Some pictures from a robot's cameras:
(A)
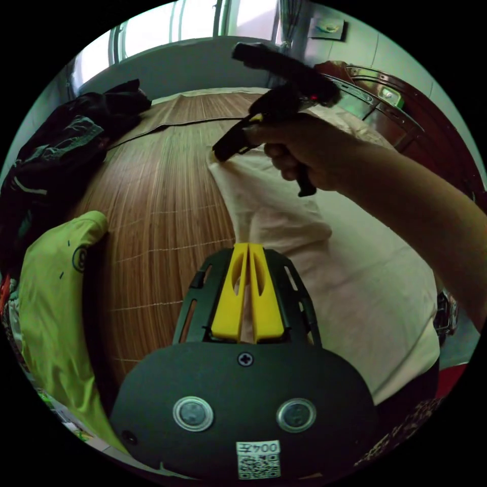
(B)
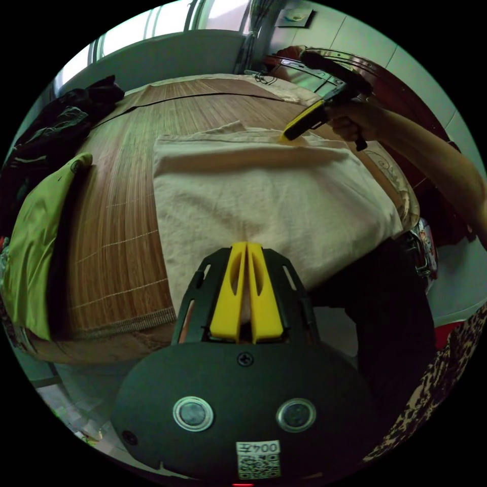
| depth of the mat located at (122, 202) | 0.317 m |
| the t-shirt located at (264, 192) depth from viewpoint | 0.401 m |
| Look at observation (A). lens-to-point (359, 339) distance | 0.255 m |
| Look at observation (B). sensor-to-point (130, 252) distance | 0.283 m |
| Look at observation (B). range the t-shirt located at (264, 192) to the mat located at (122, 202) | 0.432 m |
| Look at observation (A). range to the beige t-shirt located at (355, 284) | 0.318 m |
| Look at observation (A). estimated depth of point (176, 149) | 0.490 m |
